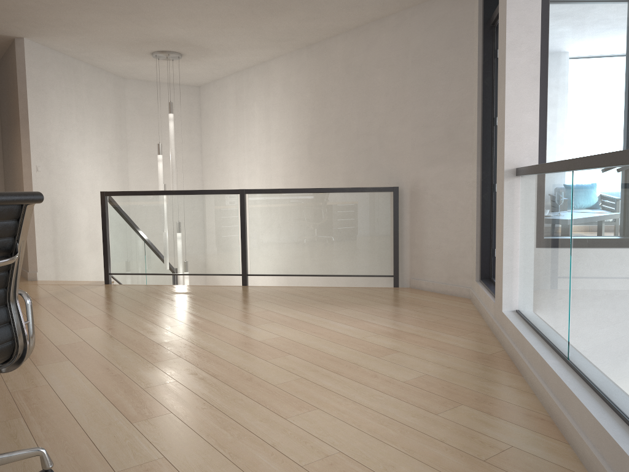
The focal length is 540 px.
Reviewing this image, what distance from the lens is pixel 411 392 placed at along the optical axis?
8.65ft

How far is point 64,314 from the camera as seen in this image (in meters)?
4.46

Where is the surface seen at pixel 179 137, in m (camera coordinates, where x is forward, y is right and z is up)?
(8.78, -2.18, 1.59)

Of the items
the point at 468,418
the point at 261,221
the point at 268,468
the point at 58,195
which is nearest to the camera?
the point at 268,468

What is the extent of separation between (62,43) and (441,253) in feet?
15.9

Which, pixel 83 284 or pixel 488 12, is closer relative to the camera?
pixel 488 12

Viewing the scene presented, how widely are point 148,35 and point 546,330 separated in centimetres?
516

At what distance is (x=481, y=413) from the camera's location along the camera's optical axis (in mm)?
2374

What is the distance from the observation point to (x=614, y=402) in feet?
6.30

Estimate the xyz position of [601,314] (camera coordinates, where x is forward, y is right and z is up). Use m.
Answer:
(2.04, 1.07, -0.30)

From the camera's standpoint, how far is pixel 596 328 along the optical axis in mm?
2093

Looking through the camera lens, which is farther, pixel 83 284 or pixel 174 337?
pixel 83 284

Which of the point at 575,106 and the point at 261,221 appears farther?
the point at 261,221

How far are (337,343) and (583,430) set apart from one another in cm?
173

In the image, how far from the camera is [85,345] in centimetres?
355

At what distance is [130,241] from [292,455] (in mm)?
4308

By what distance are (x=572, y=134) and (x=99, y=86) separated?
632cm

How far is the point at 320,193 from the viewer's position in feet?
18.0

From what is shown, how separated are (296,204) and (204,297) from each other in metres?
1.30

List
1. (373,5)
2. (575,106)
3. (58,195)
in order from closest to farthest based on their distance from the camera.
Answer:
(575,106) < (373,5) < (58,195)

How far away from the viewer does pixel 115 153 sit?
7957 millimetres

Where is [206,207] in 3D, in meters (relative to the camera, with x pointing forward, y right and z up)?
(5.68, -1.13, 0.30)

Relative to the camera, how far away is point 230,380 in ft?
9.31
